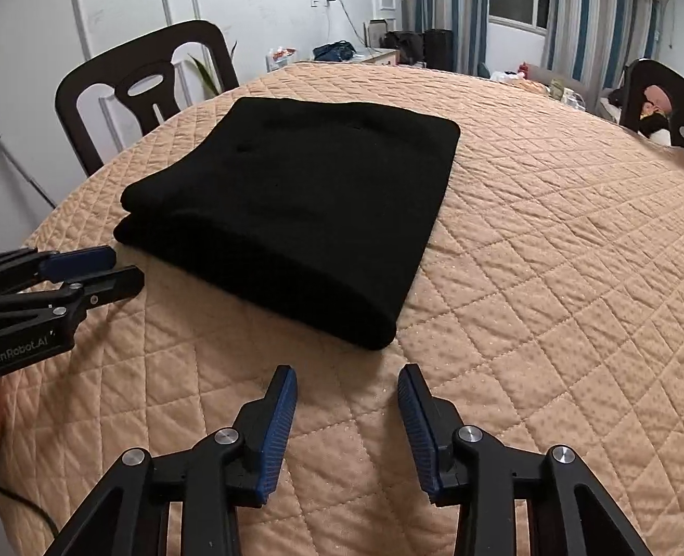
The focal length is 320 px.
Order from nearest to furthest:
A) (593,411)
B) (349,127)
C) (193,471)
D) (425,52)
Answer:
1. (193,471)
2. (593,411)
3. (349,127)
4. (425,52)

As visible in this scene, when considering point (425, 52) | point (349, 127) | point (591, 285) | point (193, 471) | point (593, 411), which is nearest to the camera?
point (193, 471)

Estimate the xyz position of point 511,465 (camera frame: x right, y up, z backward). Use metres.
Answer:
(0.043, -0.047, -0.062)

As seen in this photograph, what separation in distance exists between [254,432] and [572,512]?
0.084 meters

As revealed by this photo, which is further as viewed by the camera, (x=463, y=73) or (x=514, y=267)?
(x=463, y=73)

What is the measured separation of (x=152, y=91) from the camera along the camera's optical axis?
49.2 cm

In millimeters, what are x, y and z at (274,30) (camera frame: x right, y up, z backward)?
(-443, 1627, -1598)

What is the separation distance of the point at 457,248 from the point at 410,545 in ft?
0.478

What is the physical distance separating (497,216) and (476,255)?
0.146 ft

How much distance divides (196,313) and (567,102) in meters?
1.834

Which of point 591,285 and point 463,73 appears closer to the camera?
point 591,285

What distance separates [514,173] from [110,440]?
31.6 cm

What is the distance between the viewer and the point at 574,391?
0.107 m

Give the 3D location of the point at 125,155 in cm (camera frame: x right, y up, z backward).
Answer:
(-28.0, 16.2, -32.4)

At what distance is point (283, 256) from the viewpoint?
12.8 centimetres

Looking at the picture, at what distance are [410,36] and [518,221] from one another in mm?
3697

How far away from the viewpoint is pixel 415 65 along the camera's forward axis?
113.56 inches

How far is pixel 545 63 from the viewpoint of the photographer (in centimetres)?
260.0

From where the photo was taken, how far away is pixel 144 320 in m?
0.150

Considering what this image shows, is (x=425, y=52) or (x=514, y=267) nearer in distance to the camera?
(x=514, y=267)

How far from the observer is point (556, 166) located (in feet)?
0.762

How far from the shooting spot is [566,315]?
133mm

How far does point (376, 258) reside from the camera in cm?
13.3
